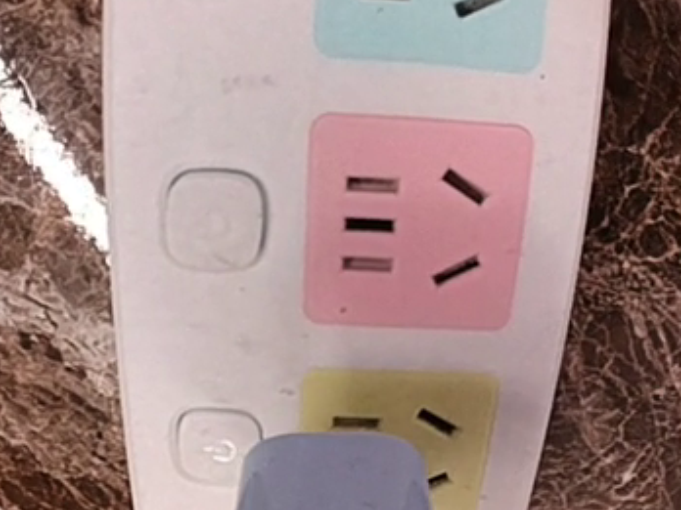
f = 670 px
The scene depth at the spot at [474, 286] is 11 cm.
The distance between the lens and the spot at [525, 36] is 9 cm.
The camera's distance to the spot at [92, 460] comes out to 15 cm.
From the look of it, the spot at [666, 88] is 13 cm from the camera.
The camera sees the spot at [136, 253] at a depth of 10 cm.
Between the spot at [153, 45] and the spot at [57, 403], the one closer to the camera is the spot at [153, 45].
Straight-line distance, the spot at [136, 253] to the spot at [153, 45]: 3 cm.
